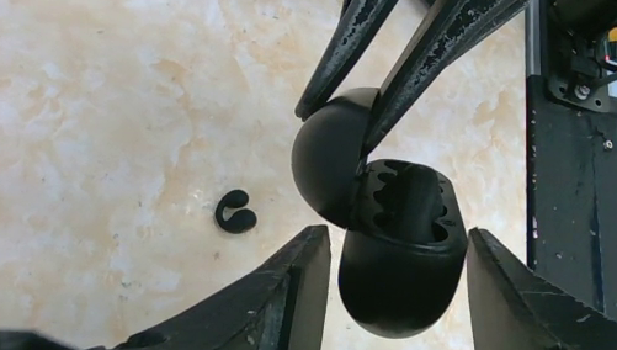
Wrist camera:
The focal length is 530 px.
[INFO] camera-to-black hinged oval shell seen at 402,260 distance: 93 millimeters
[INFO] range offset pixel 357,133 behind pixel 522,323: 40 millimeters
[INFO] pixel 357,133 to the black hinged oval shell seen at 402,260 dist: 35 millimeters
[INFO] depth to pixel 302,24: 404 millimeters
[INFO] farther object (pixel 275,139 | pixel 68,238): pixel 275,139
